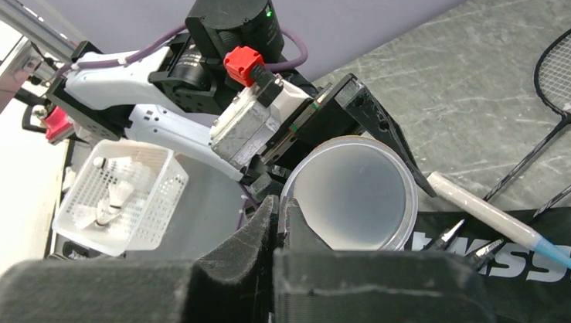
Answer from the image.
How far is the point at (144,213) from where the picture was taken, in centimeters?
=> It's about 72 cm away.
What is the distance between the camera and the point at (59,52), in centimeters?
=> Around 64 cm.
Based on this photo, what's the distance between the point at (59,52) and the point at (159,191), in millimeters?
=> Close to 330 mm.
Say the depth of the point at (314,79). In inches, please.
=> The point at (314,79) sits about 32 in away.
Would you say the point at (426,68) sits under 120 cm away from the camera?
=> yes
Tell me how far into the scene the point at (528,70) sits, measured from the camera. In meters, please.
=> It's about 0.55 m away.
